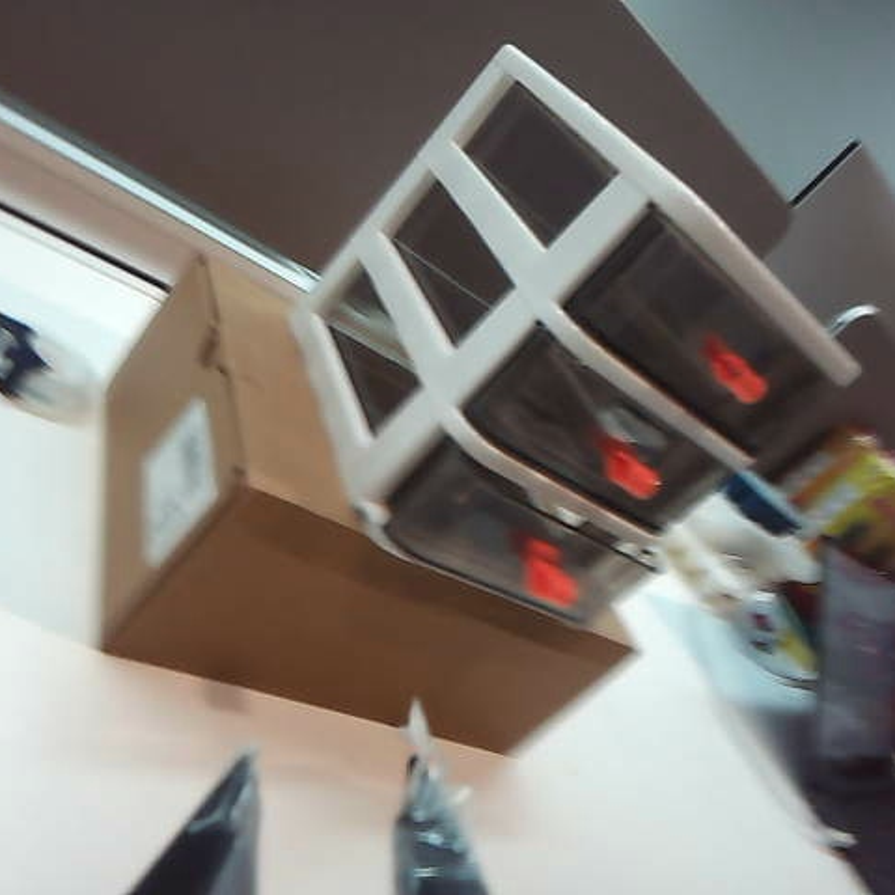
Turning the camera which way, right or left, would succeed in moving the red handle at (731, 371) toward the centre of the frame? Answer: right
Which side border of the image, left or right, has more space between it and the red handle? Answer: left
A puck slides from the cardboard box at (243, 577) horizontally toward the left border of the image. Will it go over the image's central vertical line? Answer: no
